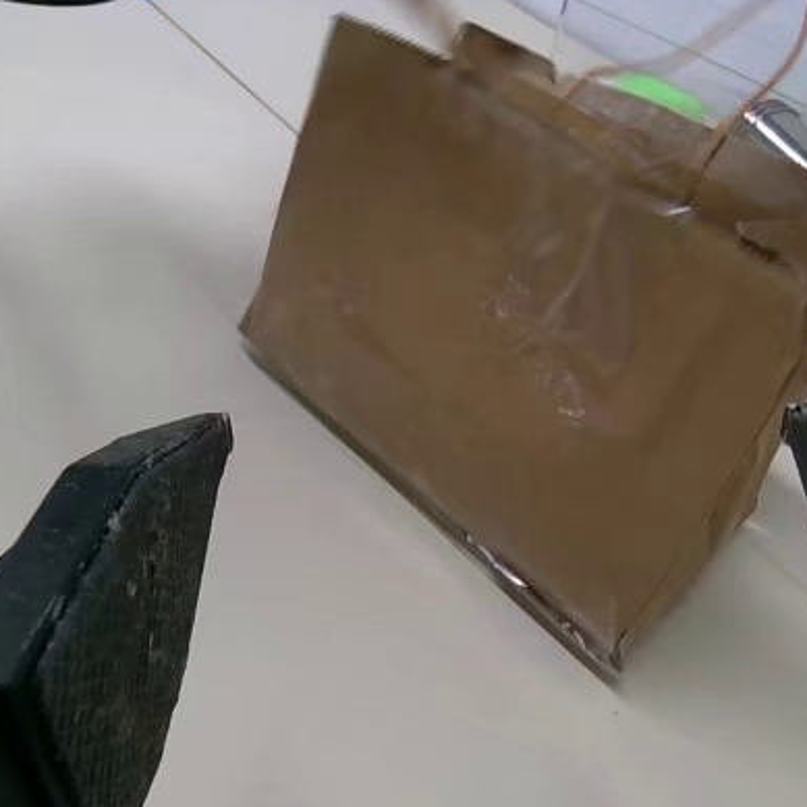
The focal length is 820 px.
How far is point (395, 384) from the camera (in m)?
0.294
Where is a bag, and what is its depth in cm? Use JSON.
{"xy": [563, 341], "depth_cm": 24.7}
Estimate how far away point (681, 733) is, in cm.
24.5
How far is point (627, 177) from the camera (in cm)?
22.9
